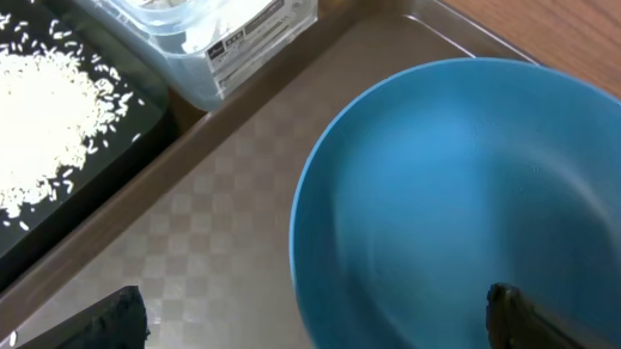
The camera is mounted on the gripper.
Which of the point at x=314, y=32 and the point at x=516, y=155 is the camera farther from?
the point at x=314, y=32
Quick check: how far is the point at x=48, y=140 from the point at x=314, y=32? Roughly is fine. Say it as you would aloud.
nineteen centimetres
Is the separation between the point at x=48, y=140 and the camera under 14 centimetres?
no
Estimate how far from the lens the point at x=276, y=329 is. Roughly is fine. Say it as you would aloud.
twenty-one centimetres
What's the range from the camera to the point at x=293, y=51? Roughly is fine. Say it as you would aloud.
twenty-six centimetres
